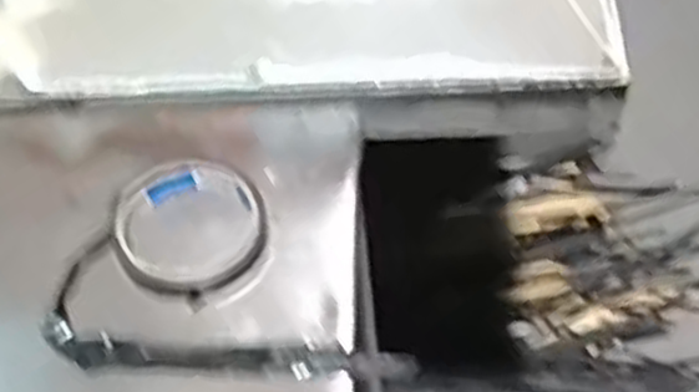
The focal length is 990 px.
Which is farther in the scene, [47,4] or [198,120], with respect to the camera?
[47,4]

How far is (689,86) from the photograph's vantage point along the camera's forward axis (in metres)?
1.538

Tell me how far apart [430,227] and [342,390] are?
2.821 ft

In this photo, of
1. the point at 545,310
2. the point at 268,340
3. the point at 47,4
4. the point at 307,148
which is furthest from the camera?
the point at 545,310

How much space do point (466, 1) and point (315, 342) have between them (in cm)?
27.6

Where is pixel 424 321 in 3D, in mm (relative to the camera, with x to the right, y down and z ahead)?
(102, 171, 1338)

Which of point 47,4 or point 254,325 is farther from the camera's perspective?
point 47,4

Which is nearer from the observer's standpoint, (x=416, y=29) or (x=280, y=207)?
(x=280, y=207)

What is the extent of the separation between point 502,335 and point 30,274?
2.900 ft

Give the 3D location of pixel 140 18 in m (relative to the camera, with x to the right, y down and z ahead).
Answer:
(-0.145, -0.123, 0.696)

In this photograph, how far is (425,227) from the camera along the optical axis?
1375 mm

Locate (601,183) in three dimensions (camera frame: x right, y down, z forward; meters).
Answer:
(0.381, -0.018, 1.498)

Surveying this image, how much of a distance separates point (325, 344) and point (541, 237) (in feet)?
3.077

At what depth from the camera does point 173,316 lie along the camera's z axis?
55.1cm

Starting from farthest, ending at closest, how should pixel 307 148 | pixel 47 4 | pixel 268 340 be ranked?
pixel 47 4
pixel 307 148
pixel 268 340

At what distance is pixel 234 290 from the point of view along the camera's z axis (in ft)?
1.868

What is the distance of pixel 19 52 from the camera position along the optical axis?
26.78 inches

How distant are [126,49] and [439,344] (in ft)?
2.537

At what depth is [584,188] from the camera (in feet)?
4.866

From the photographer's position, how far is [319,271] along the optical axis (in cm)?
57.4

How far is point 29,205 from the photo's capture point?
61.4cm

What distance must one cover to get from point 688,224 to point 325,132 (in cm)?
105.2

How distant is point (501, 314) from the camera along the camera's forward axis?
1371mm
